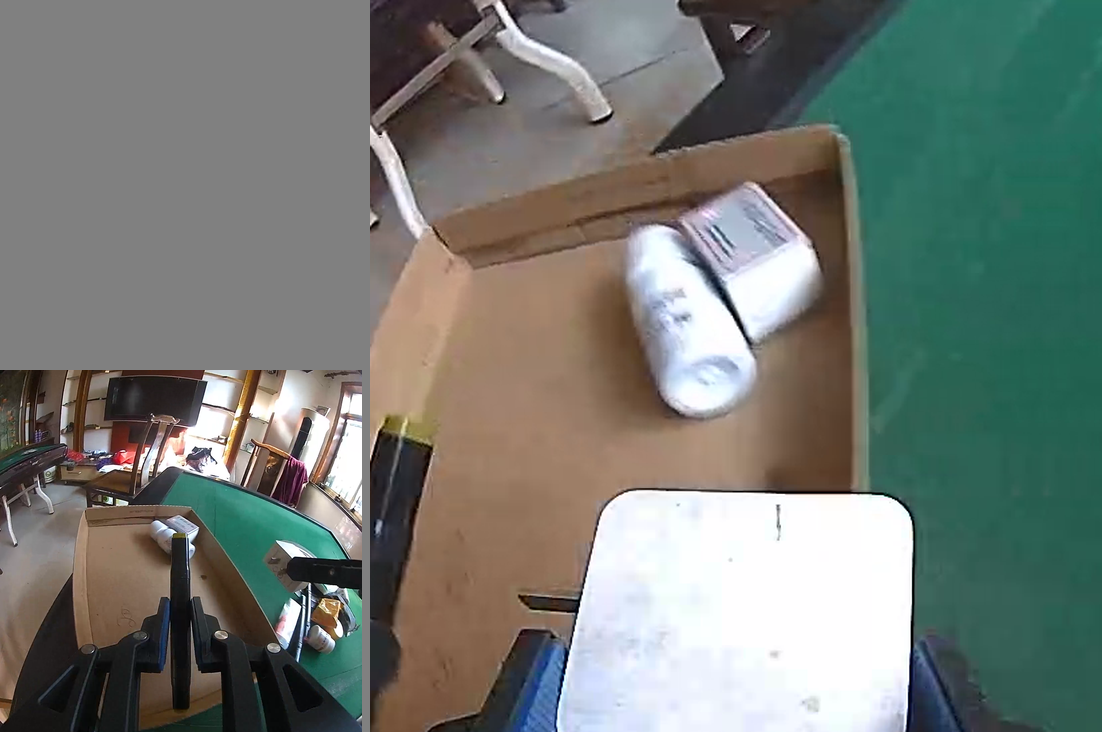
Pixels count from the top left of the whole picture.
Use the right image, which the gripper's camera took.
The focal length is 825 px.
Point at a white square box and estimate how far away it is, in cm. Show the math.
Pixel: (745, 632)
Edge pixels: (572, 636), (910, 654)
Span in pixels = sqrt((910 - 572)**2 + (654 - 636)**2) = 338 px
Actual span ~ 4.8 cm
Depth = focal length * actual span / span in pixels = 825 * 4.8 / 338 = 11.7 cm
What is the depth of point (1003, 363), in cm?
27.2
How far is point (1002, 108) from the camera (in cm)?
34.7
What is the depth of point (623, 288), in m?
0.342
